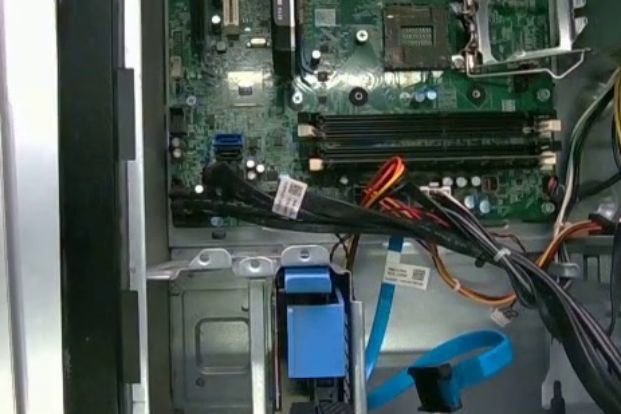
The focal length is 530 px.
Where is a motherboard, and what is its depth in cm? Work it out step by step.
Location: (323, 30)
Edges: (168, 59), (527, 59)
Size in pixels = 527 - 168 = 359 px
Actual size ≈ 22.2 cm
Distance = focal length × actual size / size in pixels = 530 × 22.2 / 359 = 32.8 cm
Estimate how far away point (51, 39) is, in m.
0.357
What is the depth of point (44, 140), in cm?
35.6
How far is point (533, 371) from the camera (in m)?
0.351
